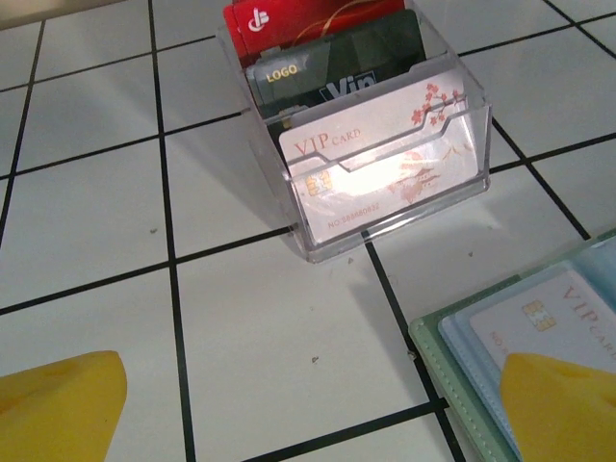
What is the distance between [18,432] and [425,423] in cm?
13.3

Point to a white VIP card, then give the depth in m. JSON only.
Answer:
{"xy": [385, 164], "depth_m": 0.178}

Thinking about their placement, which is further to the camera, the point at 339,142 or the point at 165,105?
the point at 165,105

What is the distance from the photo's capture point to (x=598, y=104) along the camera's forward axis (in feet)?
0.740

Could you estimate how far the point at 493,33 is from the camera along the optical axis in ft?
0.891

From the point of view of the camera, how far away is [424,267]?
18.2cm

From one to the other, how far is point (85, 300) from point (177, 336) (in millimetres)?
56

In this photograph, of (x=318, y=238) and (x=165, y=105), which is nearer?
(x=318, y=238)

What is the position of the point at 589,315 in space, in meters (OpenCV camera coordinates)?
(0.114, 0.033, 0.152)

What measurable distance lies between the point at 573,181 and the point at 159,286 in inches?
8.74

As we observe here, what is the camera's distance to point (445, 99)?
177mm

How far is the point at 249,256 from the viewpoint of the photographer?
196 mm

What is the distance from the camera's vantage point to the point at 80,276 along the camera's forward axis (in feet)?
0.655

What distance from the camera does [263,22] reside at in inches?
7.29

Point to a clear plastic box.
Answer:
(385,217)

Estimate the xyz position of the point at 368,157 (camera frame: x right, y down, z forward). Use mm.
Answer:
(29, -35, 175)

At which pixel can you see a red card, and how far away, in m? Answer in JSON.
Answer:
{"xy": [289, 19], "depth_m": 0.188}

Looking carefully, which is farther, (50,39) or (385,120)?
(50,39)

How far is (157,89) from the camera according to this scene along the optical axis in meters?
0.278

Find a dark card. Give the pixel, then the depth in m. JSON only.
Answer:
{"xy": [337, 67], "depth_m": 0.186}

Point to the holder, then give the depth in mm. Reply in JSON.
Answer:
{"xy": [433, 348], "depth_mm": 153}

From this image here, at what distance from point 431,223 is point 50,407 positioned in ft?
0.562
